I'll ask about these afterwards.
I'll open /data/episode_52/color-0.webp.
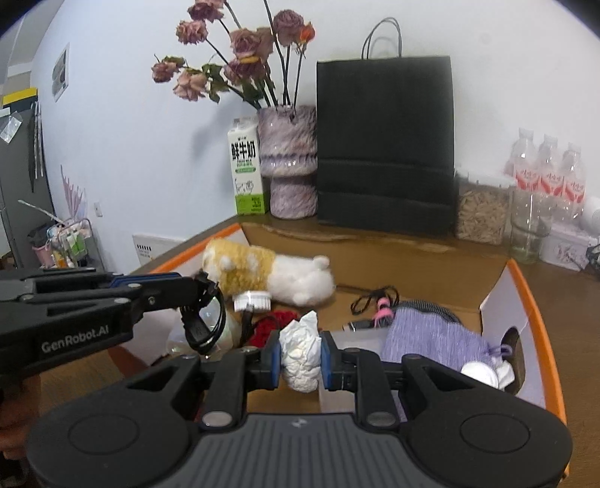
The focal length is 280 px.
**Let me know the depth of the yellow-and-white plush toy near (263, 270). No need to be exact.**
Around 281 mm.

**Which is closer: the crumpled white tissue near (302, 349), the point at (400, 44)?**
Pretty sure it's the crumpled white tissue near (302, 349).

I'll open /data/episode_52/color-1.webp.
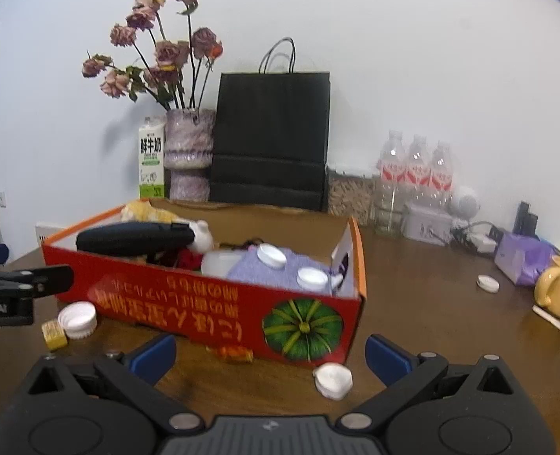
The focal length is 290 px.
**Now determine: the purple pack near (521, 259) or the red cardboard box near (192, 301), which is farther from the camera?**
The more distant is the purple pack.

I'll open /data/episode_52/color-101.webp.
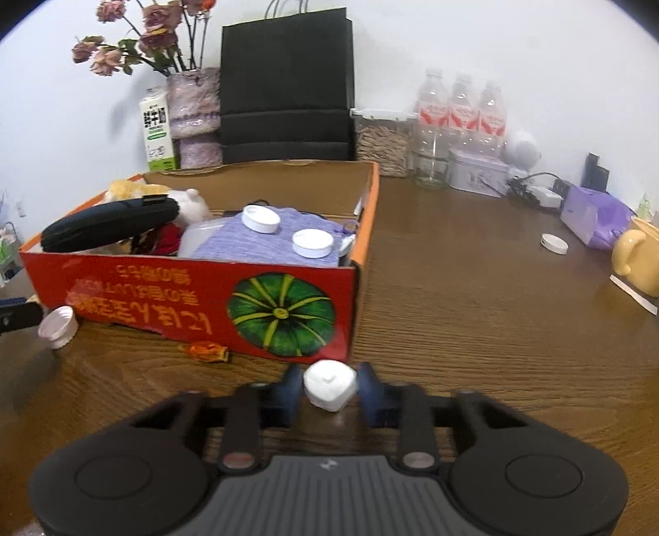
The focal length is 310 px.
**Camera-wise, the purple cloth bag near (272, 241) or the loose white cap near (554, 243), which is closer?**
the purple cloth bag

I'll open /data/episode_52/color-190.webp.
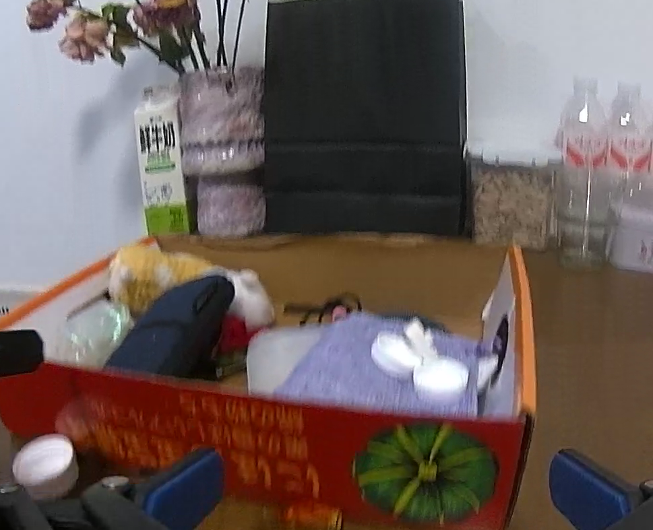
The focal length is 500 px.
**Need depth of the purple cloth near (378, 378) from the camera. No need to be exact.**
The depth is 255 mm.

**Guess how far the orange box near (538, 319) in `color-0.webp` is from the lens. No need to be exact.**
About 144 mm.

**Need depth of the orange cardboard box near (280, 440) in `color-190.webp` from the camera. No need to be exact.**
The camera is 202 mm from the orange cardboard box near (280, 440) in `color-190.webp`.

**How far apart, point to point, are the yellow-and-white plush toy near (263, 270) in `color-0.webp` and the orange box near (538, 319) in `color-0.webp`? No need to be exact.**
Estimated: 253 mm.

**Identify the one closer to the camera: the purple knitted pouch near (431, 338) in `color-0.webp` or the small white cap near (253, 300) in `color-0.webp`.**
The purple knitted pouch is closer to the camera.

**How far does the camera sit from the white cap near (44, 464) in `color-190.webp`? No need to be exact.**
About 240 mm from the camera.

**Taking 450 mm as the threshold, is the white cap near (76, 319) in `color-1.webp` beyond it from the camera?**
no

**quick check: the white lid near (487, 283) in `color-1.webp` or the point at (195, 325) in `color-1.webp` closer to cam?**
The point at (195, 325) in `color-1.webp` is in front.

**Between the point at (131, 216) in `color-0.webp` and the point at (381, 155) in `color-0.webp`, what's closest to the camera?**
The point at (381, 155) in `color-0.webp` is in front.

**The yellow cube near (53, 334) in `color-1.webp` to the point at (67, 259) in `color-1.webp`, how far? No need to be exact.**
I get 77 mm.

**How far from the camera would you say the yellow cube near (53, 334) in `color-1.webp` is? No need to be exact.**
Around 195 mm.

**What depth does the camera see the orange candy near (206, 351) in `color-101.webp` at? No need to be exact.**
Somewhere near 175 mm.

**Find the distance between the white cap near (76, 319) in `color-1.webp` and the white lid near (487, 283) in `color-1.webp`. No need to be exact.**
Around 552 mm.

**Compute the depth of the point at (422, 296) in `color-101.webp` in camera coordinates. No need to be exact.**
I'd estimate 240 mm.

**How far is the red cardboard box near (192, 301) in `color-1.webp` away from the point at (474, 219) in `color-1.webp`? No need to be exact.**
It comes to 723 mm.

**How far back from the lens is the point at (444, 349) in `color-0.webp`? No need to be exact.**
The camera is 181 mm from the point at (444, 349) in `color-0.webp`.

